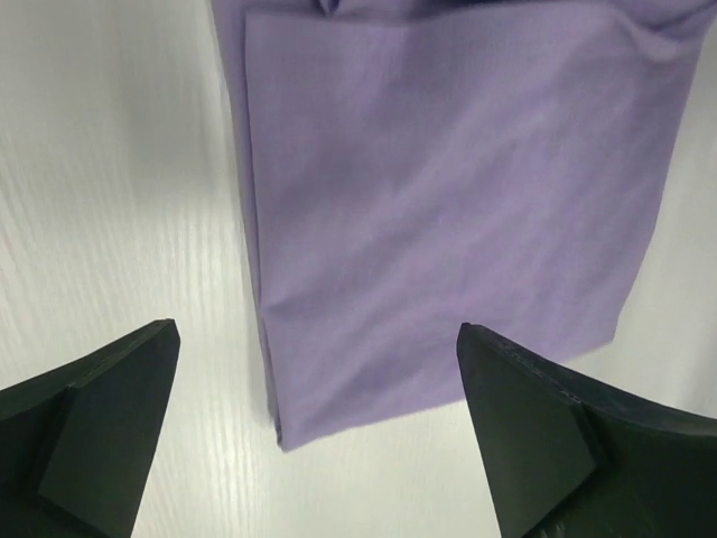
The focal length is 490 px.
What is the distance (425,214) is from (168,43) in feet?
0.442

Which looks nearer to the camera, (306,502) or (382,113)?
(382,113)

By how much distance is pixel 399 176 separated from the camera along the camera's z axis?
0.224 meters

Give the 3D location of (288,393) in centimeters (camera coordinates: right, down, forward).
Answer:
(-3.8, 6.6, 25.5)

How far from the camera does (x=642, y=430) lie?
0.221ft

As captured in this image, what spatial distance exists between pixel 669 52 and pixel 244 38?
219 mm

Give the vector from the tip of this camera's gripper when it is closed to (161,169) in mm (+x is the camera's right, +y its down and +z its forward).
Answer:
(-62, -57, 33)

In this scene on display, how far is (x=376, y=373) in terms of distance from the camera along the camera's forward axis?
0.275 m

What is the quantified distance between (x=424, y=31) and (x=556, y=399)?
163 mm

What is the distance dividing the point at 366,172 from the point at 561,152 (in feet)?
0.364

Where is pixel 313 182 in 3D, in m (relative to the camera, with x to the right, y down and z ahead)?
(-0.020, -0.037, 0.208)

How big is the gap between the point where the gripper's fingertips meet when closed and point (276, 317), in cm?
8.6

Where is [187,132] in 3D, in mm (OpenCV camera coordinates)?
(-65, -52, 179)

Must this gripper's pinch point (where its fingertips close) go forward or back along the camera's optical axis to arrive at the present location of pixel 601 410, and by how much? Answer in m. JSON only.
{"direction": "back", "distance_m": 0.068}

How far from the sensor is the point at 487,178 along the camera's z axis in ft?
0.805

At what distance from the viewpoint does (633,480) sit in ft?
0.223

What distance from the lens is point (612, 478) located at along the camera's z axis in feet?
0.240

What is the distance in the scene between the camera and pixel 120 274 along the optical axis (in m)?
0.192

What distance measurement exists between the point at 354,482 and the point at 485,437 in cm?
21.2

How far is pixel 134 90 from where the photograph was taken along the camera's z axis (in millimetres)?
166

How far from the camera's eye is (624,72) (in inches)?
9.89

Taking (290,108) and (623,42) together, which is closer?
(290,108)

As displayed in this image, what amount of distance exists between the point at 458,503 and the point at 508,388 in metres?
0.306

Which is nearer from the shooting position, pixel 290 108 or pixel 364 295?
pixel 290 108

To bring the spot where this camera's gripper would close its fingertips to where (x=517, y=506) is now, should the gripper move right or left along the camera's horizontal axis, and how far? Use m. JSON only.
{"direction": "right", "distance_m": 0.048}

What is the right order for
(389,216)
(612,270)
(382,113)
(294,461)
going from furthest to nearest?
(612,270) → (294,461) → (389,216) → (382,113)

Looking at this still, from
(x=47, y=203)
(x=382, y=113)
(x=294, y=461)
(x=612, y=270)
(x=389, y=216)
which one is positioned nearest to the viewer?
(x=47, y=203)
